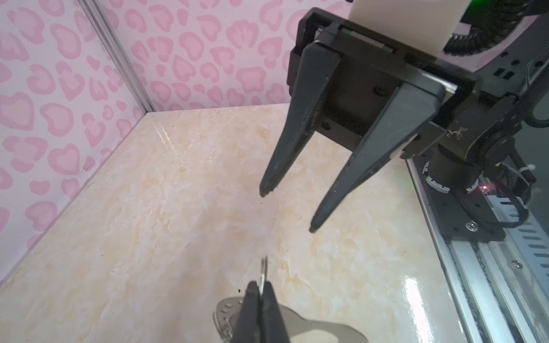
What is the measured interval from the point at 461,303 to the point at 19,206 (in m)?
0.753

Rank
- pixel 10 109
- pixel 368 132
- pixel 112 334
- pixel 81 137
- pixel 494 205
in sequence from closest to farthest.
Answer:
pixel 368 132
pixel 112 334
pixel 494 205
pixel 10 109
pixel 81 137

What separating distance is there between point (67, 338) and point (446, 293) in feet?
1.684

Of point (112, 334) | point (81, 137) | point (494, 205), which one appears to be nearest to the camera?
point (112, 334)

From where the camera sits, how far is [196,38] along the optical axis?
599 mm

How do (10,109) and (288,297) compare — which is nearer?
(288,297)

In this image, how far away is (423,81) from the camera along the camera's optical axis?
11.6 cm

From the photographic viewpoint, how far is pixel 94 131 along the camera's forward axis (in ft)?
1.894

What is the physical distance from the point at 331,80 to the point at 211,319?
1.042ft

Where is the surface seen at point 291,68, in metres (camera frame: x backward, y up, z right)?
(-0.162, 0.069, 0.011)

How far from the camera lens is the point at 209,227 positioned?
403mm

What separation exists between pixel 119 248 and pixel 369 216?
17.17 inches

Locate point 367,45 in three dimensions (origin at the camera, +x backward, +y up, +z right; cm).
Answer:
(-12.6, 6.4, 5.0)

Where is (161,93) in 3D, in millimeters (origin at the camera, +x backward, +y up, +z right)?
(-728, 243, -380)

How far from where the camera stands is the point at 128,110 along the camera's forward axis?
2.245 ft

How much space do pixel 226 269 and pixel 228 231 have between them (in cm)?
6.3

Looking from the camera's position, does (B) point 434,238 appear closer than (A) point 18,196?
Yes

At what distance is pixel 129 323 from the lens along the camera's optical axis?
31.6cm

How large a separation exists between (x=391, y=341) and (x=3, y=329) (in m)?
0.559

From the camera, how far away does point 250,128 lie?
57.8cm

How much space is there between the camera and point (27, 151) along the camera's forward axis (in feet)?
1.427

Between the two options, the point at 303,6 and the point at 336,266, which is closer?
the point at 336,266

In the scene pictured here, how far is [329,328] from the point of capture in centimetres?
28.9
